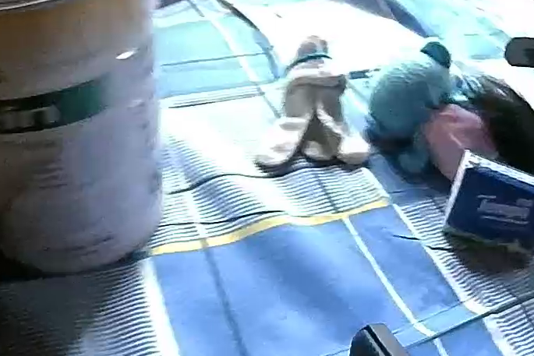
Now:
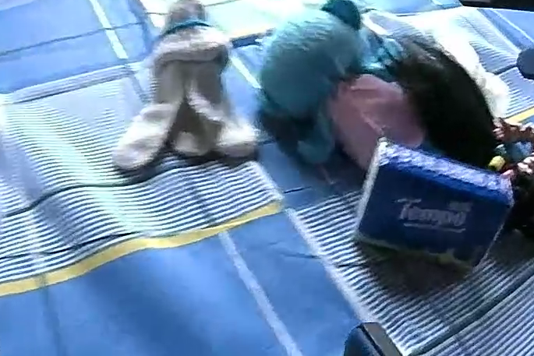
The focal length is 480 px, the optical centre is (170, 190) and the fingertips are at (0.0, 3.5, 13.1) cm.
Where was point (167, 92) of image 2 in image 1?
[298, 109]
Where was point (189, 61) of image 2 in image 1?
[317, 86]
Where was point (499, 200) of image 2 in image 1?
out of view
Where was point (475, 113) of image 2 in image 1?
out of view
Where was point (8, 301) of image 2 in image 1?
[177, 256]
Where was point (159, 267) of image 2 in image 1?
[298, 238]
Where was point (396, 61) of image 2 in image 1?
[476, 95]
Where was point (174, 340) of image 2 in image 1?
[312, 290]
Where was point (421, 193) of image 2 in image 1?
[495, 191]
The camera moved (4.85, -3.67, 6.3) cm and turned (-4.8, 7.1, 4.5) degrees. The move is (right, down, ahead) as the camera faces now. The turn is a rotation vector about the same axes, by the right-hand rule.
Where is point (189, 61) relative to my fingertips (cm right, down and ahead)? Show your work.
Match in image 1: (317, 86)
Lens distortion: too large to triangulate
Depth ~ 28.6 cm
Right of the camera ~ 1.2 cm
Down from the camera ~ -7.9 cm
Offset = (right, down, depth) - fingertips = (1.2, -7.9, 28.6) - (0.0, 3.5, 13.1) = (1.2, -11.4, 15.5) cm
Between the fingers? no
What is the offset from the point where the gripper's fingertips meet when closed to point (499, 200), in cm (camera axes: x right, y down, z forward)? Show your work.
Match in image 1: out of view, so can't triangulate
Depth ~ 18.8 cm
Right of the camera ~ 15.5 cm
Down from the camera ~ 0.5 cm
Offset = (right, down, depth) - fingertips = (15.5, 0.5, 18.8) - (0.0, 3.5, 13.1) = (15.5, -3.0, 5.7) cm
Between the fingers? no
